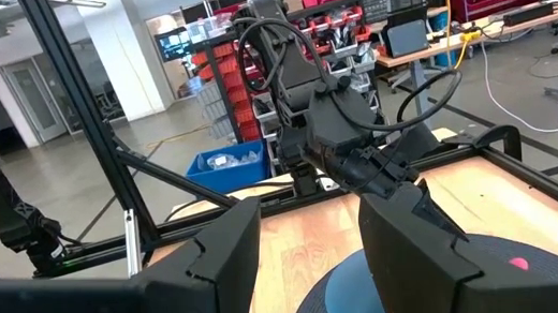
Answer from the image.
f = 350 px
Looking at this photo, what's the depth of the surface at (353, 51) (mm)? 2206 millimeters
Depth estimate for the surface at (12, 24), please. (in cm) 490.4 centimeters
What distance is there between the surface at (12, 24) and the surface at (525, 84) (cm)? 657.1 centimeters
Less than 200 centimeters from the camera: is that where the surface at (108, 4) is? no
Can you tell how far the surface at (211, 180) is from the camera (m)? 2.359 meters
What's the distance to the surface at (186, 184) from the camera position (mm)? 715 millimeters
